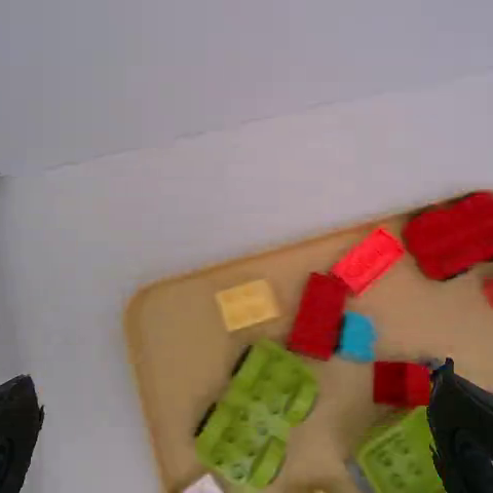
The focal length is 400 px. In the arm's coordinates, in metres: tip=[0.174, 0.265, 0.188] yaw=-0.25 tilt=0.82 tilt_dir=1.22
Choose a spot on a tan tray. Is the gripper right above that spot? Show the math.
Tan tray: pixel (184, 353)
Going straight down, the gripper lands at: (204, 400)
Gap right in the image ≈ -0.016 m
Gap up in the image ≈ 0.034 m
Image right, in the arm's axes = (cos(yaw), sin(yaw)) = (cos(-0.25), sin(-0.25)) = (0.969, -0.247)
Image up, in the arm's axes = (-sin(yaw), cos(yaw)) = (0.247, 0.969)
Move = gap right · image right + gap up · image up = -0.016 · (0.969, -0.247) + 0.034 · (0.247, 0.969) = (-0.007, 0.037) m
Target = tip + move = (0.174, 0.265) + (-0.007, 0.037) = (0.167, 0.302) m
Length of the move = √((-0.007)² + 0.037²) = 0.038 m
Lined up (within 0.02 m)? 0.038 ≥ 0.02, so no
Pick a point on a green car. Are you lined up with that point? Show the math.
Green car: pixel (270, 395)
Going straight down, the gripper lands at: (204, 400)
Gap right in the image ≈ 0.047 m
Gap up in the image ≈ 0.003 m
Image right, in the arm's axes = (cos(yaw), sin(yaw)) = (cos(-0.25), sin(-0.25)) = (0.969, -0.247)
Image up, in the arm's axes = (-sin(yaw), cos(yaw)) = (0.247, 0.969)
Move = gap right · image right + gap up · image up = 0.047 · (0.969, -0.247) + 0.003 · (0.247, 0.969) = (0.046, -0.009) m
Target = tip + move = (0.174, 0.265) + (0.046, -0.009) = (0.220, 0.256) m
Length of the move = √(0.046² + (-0.009)²) = 0.047 m
Lined up (within 0.02 m)? 0.047 ≥ 0.02, so no
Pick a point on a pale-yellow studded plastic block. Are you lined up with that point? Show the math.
Pale-yellow studded plastic block: pixel (248, 303)
Going straight down, the gripper lands at: (204, 400)
Gap right in the image ≈ 0.032 m
Gap up in the image ≈ 0.070 m
Image right, in the arm's axes = (cos(yaw), sin(yaw)) = (cos(-0.25), sin(-0.25)) = (0.969, -0.247)
Image up, in the arm's axes = (-sin(yaw), cos(yaw)) = (0.247, 0.969)
Move = gap right · image right + gap up · image up = 0.032 · (0.969, -0.247) + 0.070 · (0.247, 0.969) = (0.048, 0.060) m
Target = tip + move = (0.174, 0.265) + (0.048, 0.060) = (0.222, 0.325) m
Length of the move = √(0.048² + 0.060²) = 0.077 m
Lined up (within 0.02 m)? 0.077 ≥ 0.02, so no
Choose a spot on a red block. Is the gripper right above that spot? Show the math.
Red block: pixel (380, 251)
Going straight down, the gripper lands at: (204, 400)
Gap right in the image ≈ 0.146 m
Gap up in the image ≈ 0.118 m
Image right, in the arm's axes = (cos(yaw), sin(yaw)) = (cos(-0.25), sin(-0.25)) = (0.969, -0.247)
Image up, in the arm's axes = (-sin(yaw), cos(yaw)) = (0.247, 0.969)
Move = gap right · image right + gap up · image up = 0.146 · (0.969, -0.247) + 0.118 · (0.247, 0.969) = (0.171, 0.078) m
Target = tip + move = (0.174, 0.265) + (0.171, 0.078) = (0.345, 0.343) m
Length of the move = √(0.171² + 0.078²) = 0.188 m
Lined up (within 0.02 m)? 0.188 ≥ 0.02, so no
